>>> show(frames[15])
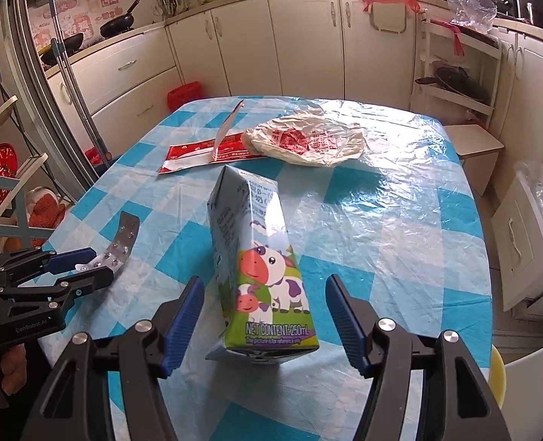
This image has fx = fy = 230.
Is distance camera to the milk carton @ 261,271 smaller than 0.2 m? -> Yes
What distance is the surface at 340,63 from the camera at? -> Roughly 0.958 m
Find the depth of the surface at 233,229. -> Roughly 0.129 m
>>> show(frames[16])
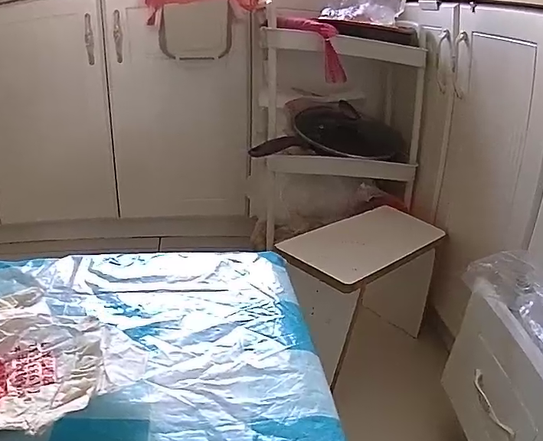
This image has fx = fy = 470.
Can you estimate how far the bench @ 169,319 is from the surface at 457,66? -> Roughly 0.842 m
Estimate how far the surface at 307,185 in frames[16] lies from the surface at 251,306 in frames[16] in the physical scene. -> Roughly 0.794 m
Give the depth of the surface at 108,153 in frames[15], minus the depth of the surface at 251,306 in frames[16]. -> 0.389 m
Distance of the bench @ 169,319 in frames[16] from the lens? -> Roughly 0.318 m
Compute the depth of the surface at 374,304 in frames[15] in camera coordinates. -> Roughly 0.134 m
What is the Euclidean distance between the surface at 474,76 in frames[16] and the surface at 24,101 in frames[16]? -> Roughly 1.074 m
